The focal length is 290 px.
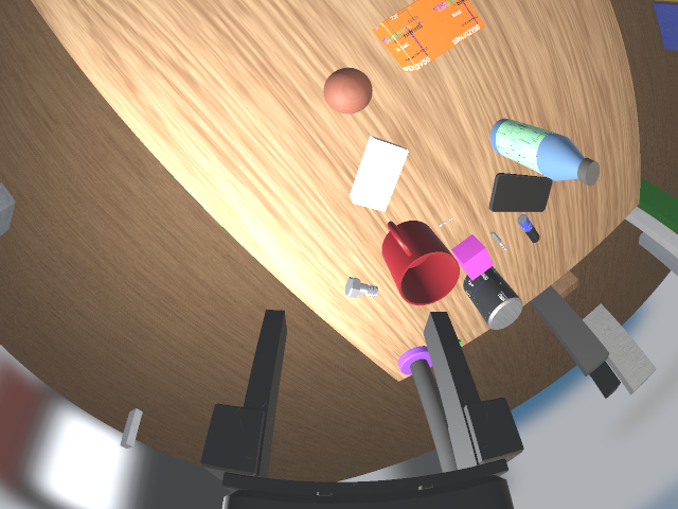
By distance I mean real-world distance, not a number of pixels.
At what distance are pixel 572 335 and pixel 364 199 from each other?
1.515 metres

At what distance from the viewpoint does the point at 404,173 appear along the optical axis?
389mm

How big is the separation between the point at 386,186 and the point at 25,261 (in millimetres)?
2535

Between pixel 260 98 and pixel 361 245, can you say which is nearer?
pixel 260 98

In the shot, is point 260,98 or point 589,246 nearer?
point 260,98

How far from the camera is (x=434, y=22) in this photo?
24.1cm

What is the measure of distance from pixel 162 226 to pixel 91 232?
1.722 feet

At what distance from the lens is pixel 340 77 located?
26.8 centimetres

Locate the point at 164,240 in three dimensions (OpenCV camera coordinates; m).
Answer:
(-0.929, -0.076, 1.334)

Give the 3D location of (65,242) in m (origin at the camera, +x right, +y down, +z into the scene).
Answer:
(-1.720, -0.077, 1.216)

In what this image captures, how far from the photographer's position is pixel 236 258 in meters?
1.452

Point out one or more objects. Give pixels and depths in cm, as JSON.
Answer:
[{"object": "box", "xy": [427, 30], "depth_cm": 24.6}, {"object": "bolt", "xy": [359, 288], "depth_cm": 45.1}, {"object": "block", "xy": [377, 174], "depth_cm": 35.4}, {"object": "bottle", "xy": [542, 152], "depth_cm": 26.7}, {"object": "ball", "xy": [348, 90], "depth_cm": 27.1}, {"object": "can", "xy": [494, 298], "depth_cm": 42.7}]

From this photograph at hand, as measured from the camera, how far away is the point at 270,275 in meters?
1.536

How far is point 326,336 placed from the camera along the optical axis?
185.4cm

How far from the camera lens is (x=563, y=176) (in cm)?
25.8

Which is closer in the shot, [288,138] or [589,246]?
[288,138]

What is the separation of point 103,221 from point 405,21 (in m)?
1.690

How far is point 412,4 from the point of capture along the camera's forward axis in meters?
0.228
